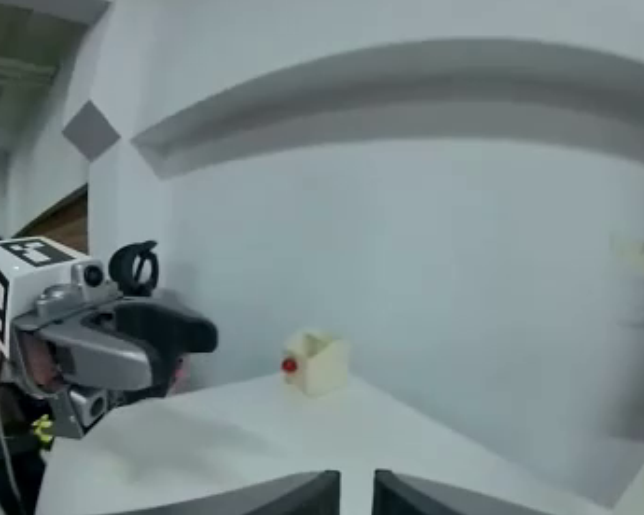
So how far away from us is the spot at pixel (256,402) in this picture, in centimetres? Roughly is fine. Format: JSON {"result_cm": 49}
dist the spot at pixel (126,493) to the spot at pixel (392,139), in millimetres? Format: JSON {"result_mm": 881}
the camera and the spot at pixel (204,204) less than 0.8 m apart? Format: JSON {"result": false}
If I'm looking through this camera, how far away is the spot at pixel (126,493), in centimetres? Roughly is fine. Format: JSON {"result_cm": 24}
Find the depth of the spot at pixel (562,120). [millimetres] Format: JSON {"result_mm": 529}
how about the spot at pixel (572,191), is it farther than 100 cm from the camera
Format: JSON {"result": false}
